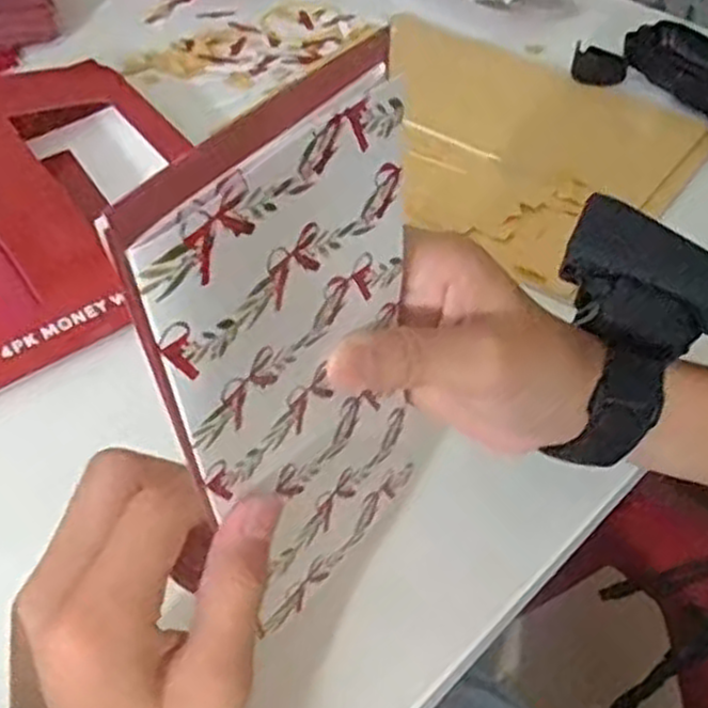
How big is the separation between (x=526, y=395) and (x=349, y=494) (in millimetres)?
74

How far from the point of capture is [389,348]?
0.247 meters

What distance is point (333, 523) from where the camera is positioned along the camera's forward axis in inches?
11.24

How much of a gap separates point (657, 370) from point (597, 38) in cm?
36.4

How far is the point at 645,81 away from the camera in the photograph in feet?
1.763

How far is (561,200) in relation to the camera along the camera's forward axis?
17.70 inches

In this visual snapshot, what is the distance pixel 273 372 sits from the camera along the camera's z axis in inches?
8.66

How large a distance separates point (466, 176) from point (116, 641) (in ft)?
1.113

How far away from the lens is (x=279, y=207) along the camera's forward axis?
0.620 feet

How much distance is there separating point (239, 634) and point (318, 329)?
8.5cm

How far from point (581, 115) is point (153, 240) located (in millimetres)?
422

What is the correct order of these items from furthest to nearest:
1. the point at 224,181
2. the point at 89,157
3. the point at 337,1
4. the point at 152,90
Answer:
the point at 337,1
the point at 152,90
the point at 89,157
the point at 224,181

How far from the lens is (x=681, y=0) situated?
126.6 centimetres

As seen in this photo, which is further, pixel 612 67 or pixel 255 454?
pixel 612 67

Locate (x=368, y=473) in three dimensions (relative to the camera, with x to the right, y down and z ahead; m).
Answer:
(0.006, 0.043, 0.292)

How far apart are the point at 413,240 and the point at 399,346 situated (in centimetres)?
3.6

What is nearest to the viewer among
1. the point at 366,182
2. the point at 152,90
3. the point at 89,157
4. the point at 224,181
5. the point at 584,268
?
the point at 224,181

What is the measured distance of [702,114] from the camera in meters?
0.505

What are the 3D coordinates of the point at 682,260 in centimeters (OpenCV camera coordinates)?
(11.6, -3.3, 27.3)

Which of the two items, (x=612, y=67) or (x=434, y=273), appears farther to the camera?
(x=612, y=67)

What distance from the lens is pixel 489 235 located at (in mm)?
435

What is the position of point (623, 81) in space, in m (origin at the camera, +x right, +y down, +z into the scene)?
(0.188, -0.190, 0.546)
